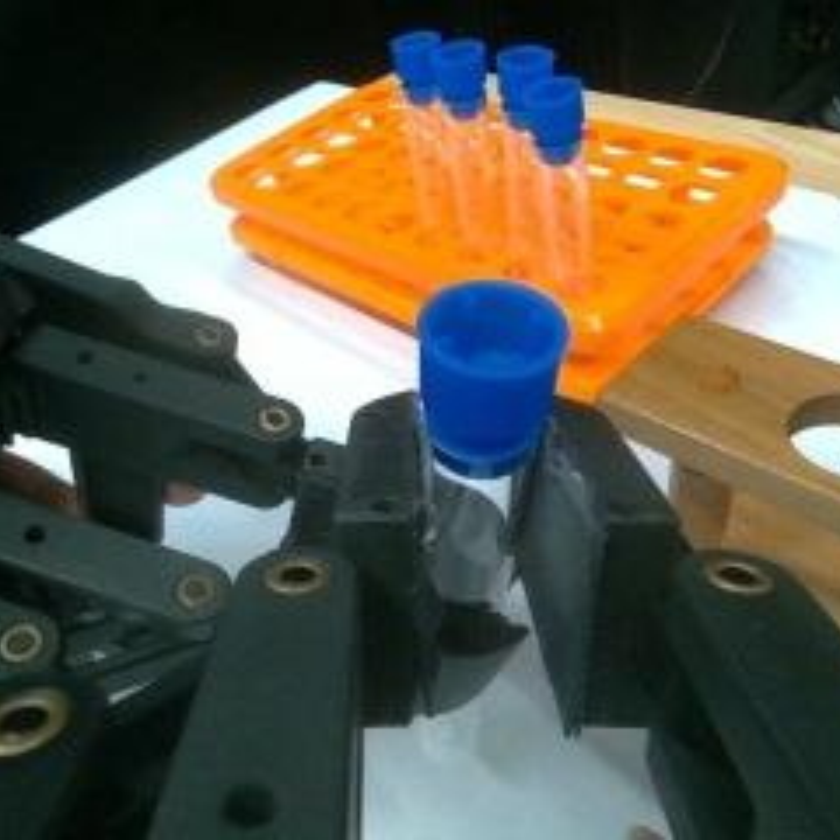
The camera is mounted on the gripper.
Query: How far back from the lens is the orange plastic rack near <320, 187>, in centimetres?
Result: 35 centimetres
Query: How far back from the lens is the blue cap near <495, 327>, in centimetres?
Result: 7 centimetres
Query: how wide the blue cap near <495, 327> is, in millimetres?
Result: 12 millimetres
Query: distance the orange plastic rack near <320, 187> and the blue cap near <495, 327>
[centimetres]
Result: 30 centimetres
